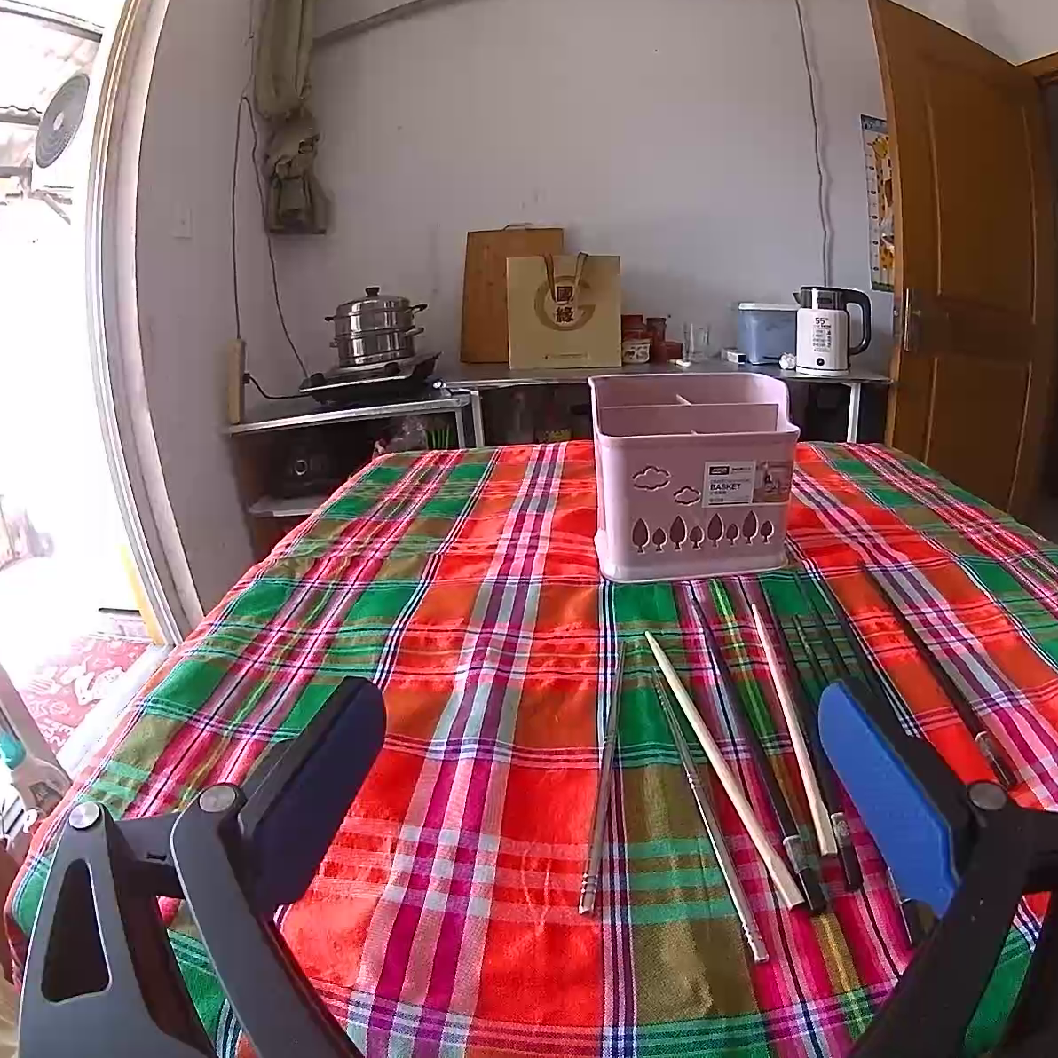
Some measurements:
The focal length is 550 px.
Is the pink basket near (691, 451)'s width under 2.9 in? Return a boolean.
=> false
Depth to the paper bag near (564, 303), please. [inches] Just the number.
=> 55.0
